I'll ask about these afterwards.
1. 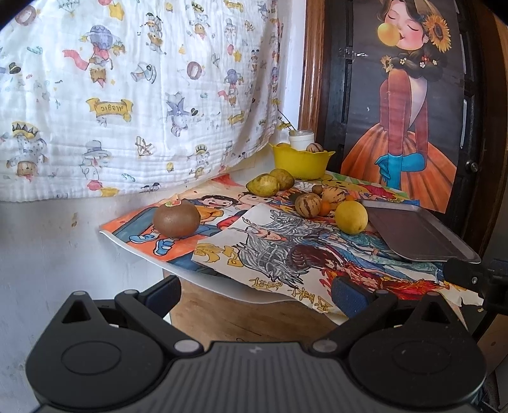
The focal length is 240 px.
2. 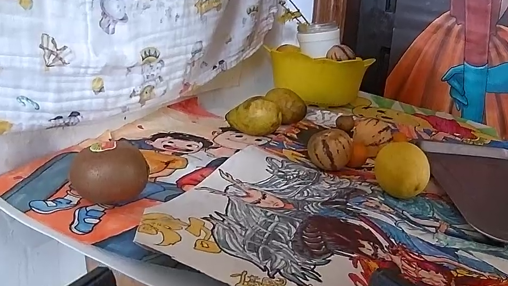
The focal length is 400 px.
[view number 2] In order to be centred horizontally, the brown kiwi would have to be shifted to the right.
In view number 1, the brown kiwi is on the left.
